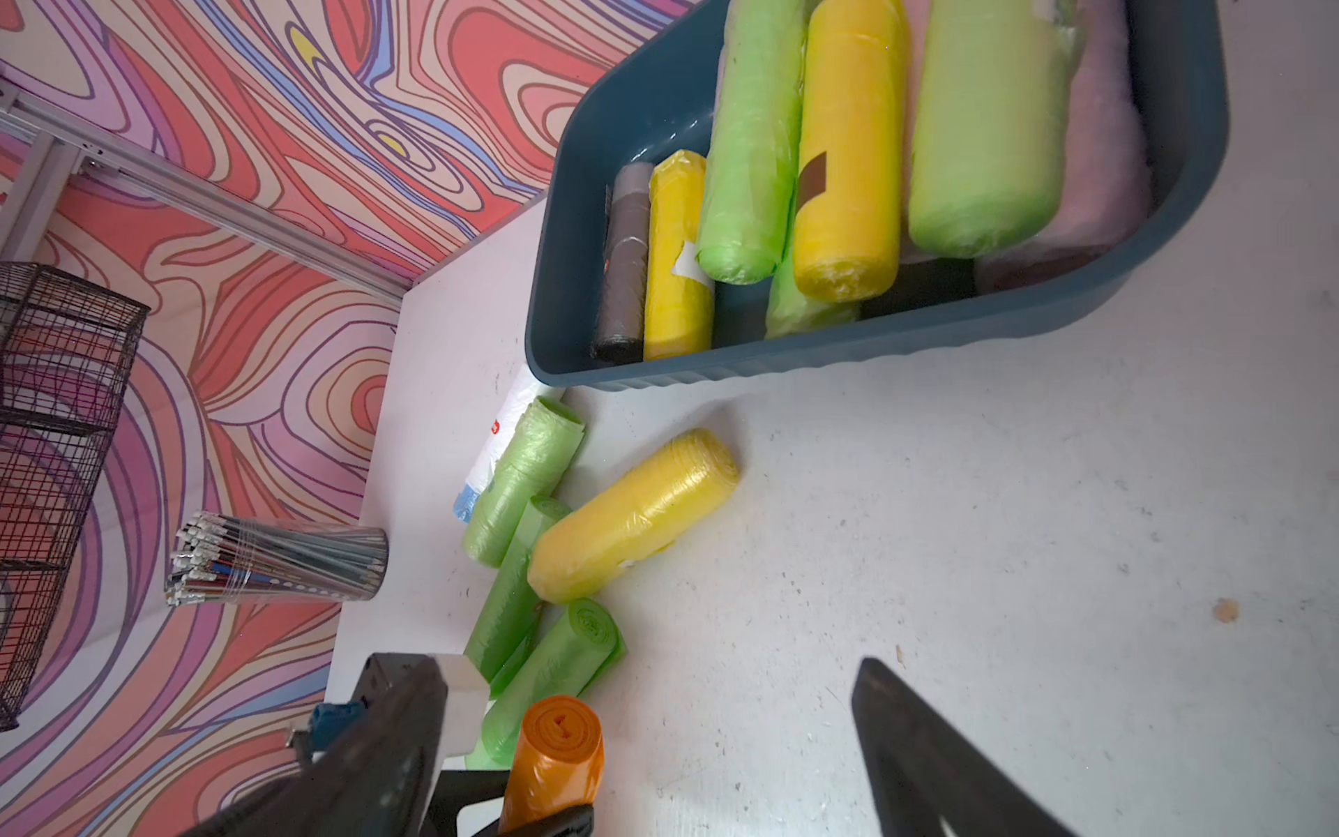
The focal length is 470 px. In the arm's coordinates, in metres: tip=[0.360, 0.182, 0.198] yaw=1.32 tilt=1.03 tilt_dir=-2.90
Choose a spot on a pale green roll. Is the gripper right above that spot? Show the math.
Pale green roll: at (1001, 47)
Going straight down, the gripper lands at: (883, 651)
Gap right in the picture: about 0.100 m
Gap up in the picture: about 0.197 m
Picture right, in the arm's axes = (cos(yaw), sin(yaw)) = (cos(1.32), sin(1.32)) = (0.248, 0.969)
Picture up, in the arm's axes = (-sin(yaw), cos(yaw)) = (-0.969, 0.248)
Move = gap right * picture right + gap up * picture up = 0.100 * (0.248, 0.969) + 0.197 * (-0.969, 0.248) = (-0.166, 0.146) m
New position = tip + move = (0.360, 0.182) + (-0.166, 0.146) = (0.194, 0.328) m
Length of the move = sqrt((-0.166)^2 + 0.146^2) = 0.221 m
Lined up (within 0.02 m)? 0.221 >= 0.02, so no
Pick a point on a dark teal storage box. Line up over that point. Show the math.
Dark teal storage box: at (644, 114)
Going straight down, the gripper lands at: (883, 651)
Gap right in the picture: about -0.109 m
Gap up in the picture: about 0.384 m
Picture right, in the arm's axes = (cos(yaw), sin(yaw)) = (cos(1.32), sin(1.32)) = (0.248, 0.969)
Picture up, in the arm's axes = (-sin(yaw), cos(yaw)) = (-0.969, 0.248)
Move = gap right * picture right + gap up * picture up = -0.109 * (0.248, 0.969) + 0.384 * (-0.969, 0.248) = (-0.399, -0.010) m
New position = tip + move = (0.360, 0.182) + (-0.399, -0.010) = (-0.039, 0.172) m
Length of the move = sqrt((-0.399)^2 + (-0.010)^2) = 0.399 m
Lined up to begin with (within 0.02 m)? 0.399 >= 0.02, so no
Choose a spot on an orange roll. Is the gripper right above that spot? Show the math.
Orange roll: at (560, 748)
Going straight down, the gripper lands at: (883, 651)
Gap right in the picture: about -0.146 m
Gap up in the picture: about -0.045 m
Picture right, in the arm's axes = (cos(yaw), sin(yaw)) = (cos(1.32), sin(1.32)) = (0.248, 0.969)
Picture up, in the arm's axes = (-sin(yaw), cos(yaw)) = (-0.969, 0.248)
Move = gap right * picture right + gap up * picture up = -0.146 * (0.248, 0.969) + (-0.045) * (-0.969, 0.248) = (0.007, -0.153) m
New position = tip + move = (0.360, 0.182) + (0.007, -0.153) = (0.367, 0.029) m
Length of the move = sqrt(0.007^2 + (-0.153)^2) = 0.153 m
Lined up (within 0.02 m)? 0.153 >= 0.02, so no
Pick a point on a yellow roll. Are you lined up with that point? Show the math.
Yellow roll: at (685, 480)
Going straight down, the gripper lands at: (883, 651)
Gap right in the picture: about -0.084 m
Gap up in the picture: about 0.085 m
Picture right, in the arm's axes = (cos(yaw), sin(yaw)) = (cos(1.32), sin(1.32)) = (0.248, 0.969)
Picture up, in the arm's axes = (-sin(yaw), cos(yaw)) = (-0.969, 0.248)
Move = gap right * picture right + gap up * picture up = -0.084 * (0.248, 0.969) + 0.085 * (-0.969, 0.248) = (-0.103, -0.060) m
New position = tip + move = (0.360, 0.182) + (-0.103, -0.060) = (0.257, 0.122) m
Length of the move = sqrt((-0.103)^2 + (-0.060)^2) = 0.119 m
Lined up (within 0.02 m)? 0.119 >= 0.02, so no
